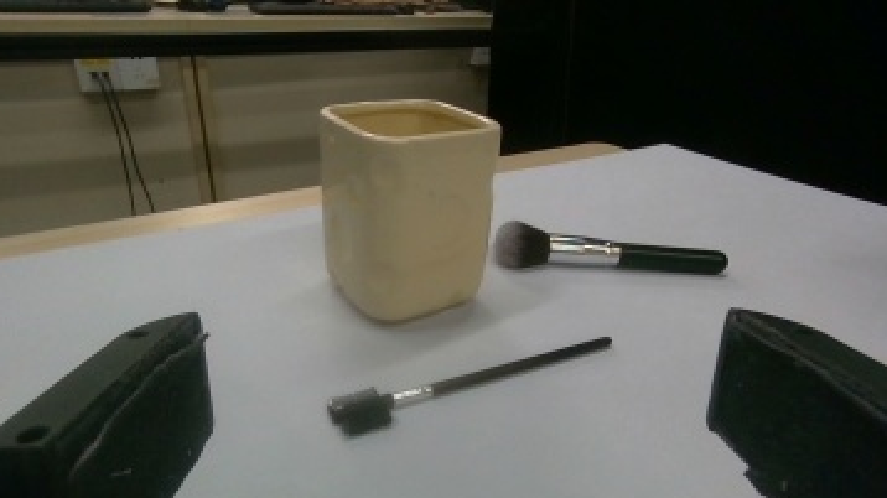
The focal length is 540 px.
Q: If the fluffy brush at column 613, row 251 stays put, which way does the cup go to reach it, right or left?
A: right
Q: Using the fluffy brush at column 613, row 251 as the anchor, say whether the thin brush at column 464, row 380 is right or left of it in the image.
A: left
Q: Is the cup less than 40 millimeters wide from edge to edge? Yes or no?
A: no
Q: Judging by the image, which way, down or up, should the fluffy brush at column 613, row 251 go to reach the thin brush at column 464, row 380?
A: down
